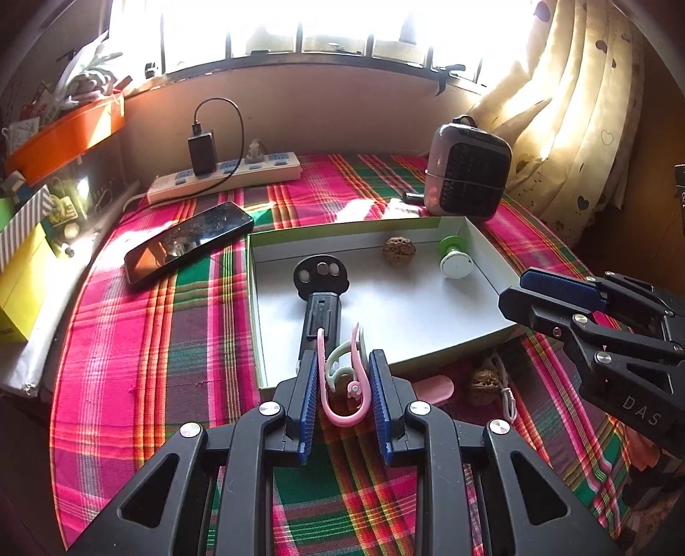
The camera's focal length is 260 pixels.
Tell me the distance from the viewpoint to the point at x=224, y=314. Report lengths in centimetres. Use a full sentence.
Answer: In camera coordinates, the point at x=224, y=314 has a depth of 21.0 cm.
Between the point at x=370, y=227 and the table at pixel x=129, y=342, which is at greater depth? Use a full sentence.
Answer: Between the table at pixel x=129, y=342 and the point at x=370, y=227, the one that lies farther from the camera is the point at x=370, y=227.
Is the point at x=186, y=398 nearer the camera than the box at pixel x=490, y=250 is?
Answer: Yep.
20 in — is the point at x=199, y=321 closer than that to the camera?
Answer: Yep.
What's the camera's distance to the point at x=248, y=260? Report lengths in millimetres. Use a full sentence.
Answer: From where the picture was taken, the point at x=248, y=260 is about 203 mm away.
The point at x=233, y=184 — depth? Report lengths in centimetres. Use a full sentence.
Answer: From the viewpoint of this photo, the point at x=233, y=184 is 36.1 cm away.
